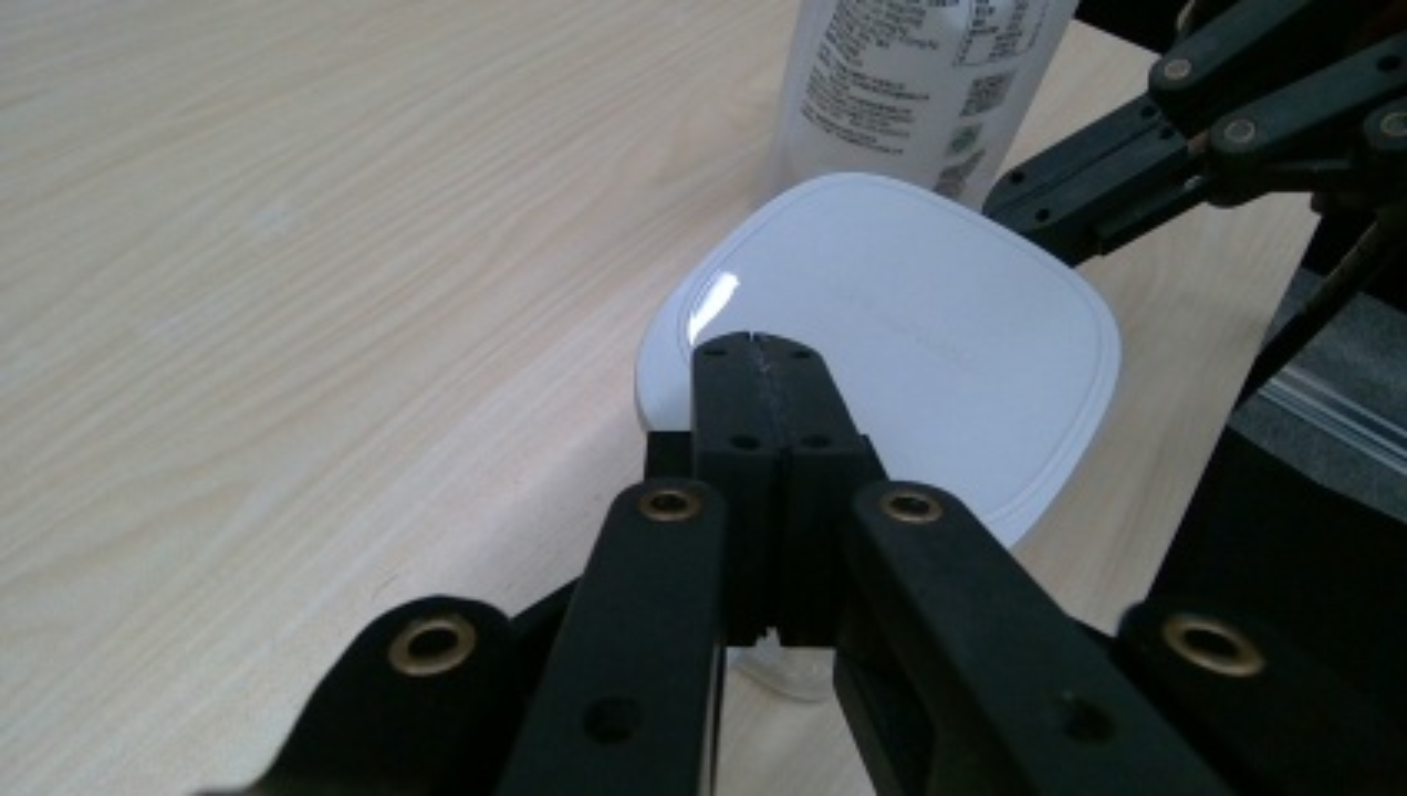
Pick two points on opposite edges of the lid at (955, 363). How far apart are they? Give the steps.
True size ≈ 7.2 cm
Edges: (687, 278), (1102, 410)
Size in the image = √((1102 - 687)² + (410 - 278)²) = 435 px
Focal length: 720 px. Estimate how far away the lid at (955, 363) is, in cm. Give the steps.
Distance = focal length · true size / size in the image = 720 · 7.2 / 435 = 11.9 cm
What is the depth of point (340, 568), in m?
0.21
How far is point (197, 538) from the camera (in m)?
0.22
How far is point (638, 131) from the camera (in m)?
0.34
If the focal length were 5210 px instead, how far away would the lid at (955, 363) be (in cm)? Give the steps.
Distance = focal length · true size / size in the image = 5210 · 7.2 / 435 = 86.2 cm
